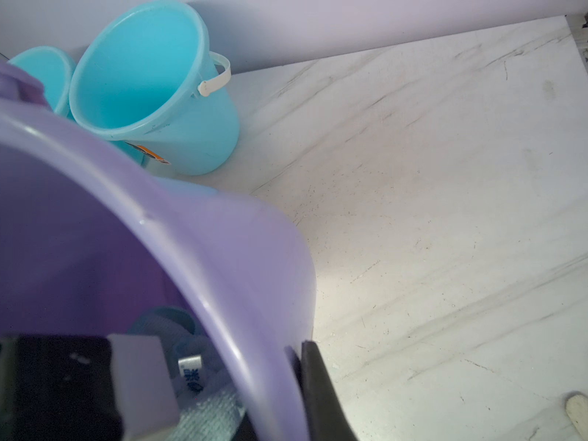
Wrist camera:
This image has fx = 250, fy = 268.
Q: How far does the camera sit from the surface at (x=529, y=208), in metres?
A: That's 0.35 metres.
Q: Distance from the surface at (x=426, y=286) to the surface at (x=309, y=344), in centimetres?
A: Roughly 33 centimetres in a straight line.
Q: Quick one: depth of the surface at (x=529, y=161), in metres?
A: Roughly 0.37 metres.
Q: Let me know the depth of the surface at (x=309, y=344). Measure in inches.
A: Its depth is about 3 inches.
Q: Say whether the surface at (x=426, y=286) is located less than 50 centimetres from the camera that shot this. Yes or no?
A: yes
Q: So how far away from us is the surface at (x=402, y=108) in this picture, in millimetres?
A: 433 millimetres from the camera.
